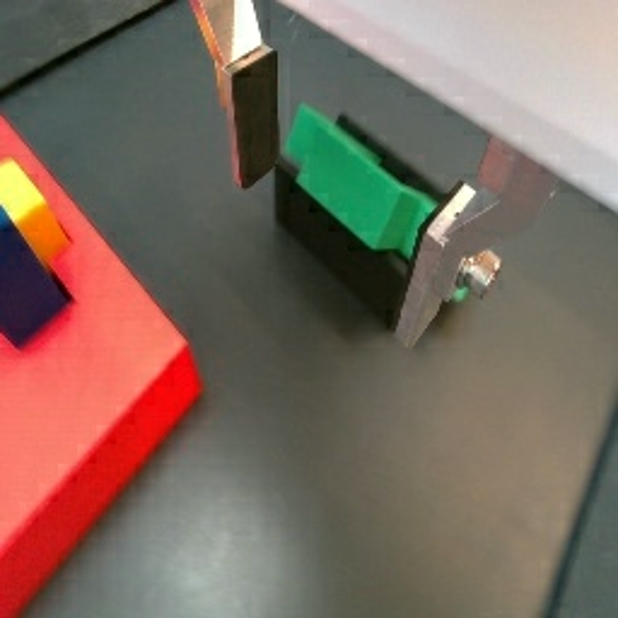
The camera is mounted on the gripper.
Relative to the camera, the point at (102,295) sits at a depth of 0.219m.
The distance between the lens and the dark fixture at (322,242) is 0.289m.
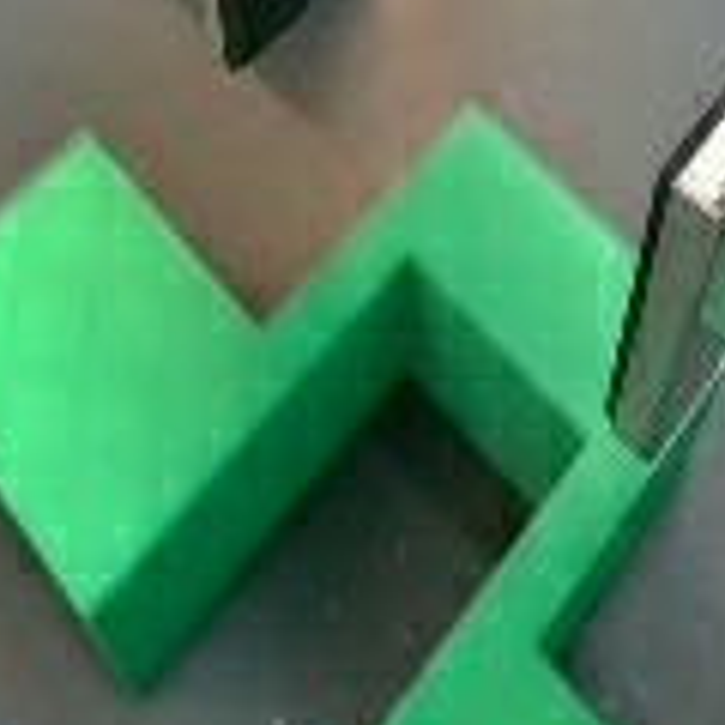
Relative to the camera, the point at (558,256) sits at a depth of 0.168m.
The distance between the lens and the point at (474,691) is 0.138m.
